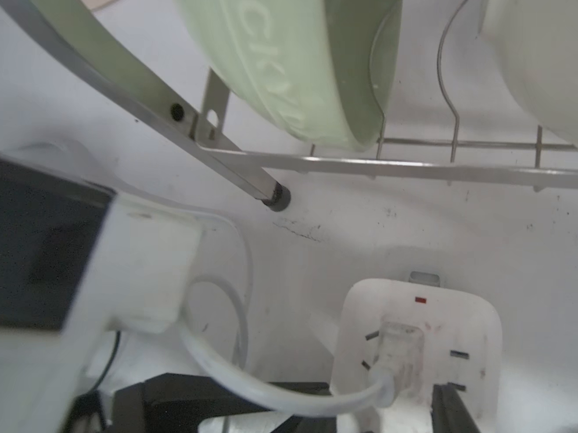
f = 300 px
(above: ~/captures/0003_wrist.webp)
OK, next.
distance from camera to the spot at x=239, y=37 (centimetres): 8
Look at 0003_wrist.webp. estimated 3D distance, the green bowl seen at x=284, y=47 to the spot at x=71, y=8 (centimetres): 6
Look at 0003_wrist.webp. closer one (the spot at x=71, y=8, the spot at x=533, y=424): spot at x=71, y=8
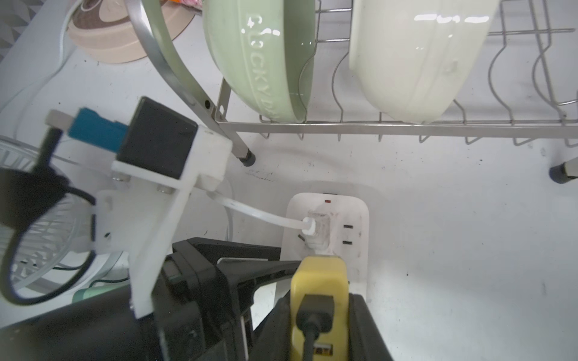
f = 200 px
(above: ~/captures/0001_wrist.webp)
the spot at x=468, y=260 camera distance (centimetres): 18
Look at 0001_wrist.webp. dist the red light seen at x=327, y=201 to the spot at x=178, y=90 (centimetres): 15
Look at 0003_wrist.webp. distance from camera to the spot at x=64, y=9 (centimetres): 9
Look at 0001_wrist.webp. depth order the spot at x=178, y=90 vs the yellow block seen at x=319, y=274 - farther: spot at x=178, y=90
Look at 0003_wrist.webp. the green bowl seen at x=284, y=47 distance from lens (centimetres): 7
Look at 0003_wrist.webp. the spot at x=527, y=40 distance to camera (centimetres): 7
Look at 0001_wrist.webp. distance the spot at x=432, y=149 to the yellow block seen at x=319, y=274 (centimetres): 20
